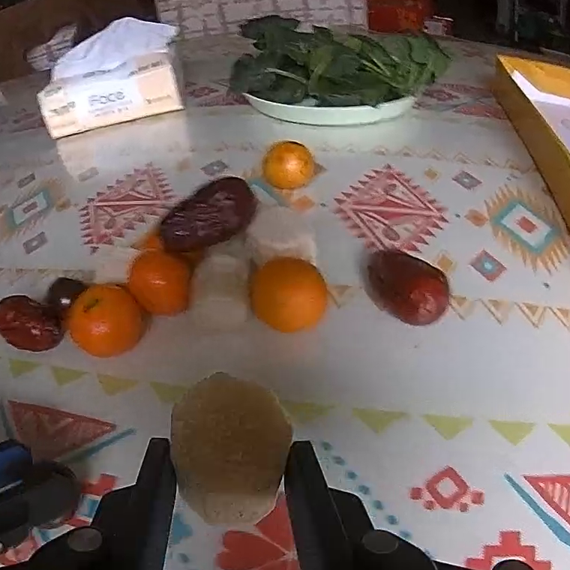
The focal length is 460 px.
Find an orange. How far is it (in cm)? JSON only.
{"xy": [289, 295], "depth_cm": 19.9}
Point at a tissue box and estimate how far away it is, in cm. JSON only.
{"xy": [147, 85], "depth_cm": 38.2}
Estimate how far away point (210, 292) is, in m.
0.21
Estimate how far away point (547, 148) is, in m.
0.24
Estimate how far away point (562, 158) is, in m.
0.22
